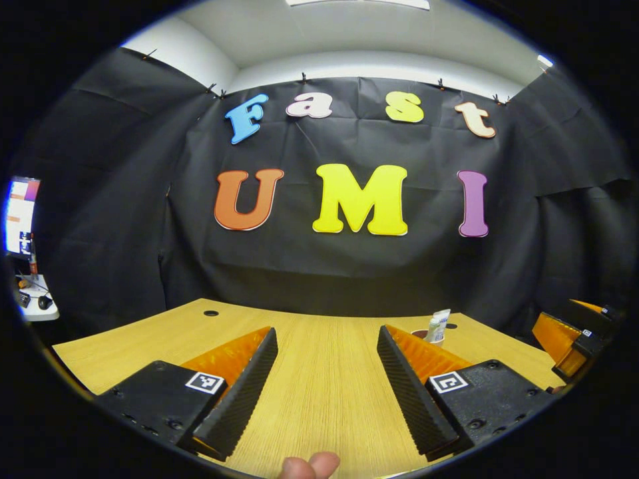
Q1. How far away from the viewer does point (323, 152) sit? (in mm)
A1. It's about 647 mm away.

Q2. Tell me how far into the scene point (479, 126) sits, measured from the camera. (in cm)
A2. 51.2 cm.

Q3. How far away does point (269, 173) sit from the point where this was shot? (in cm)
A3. It's roughly 67.5 cm from the lens.

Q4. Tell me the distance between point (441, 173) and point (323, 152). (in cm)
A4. 39.0 cm

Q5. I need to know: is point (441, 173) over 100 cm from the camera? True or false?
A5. False

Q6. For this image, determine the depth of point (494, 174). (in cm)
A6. Roughly 51.1 cm.

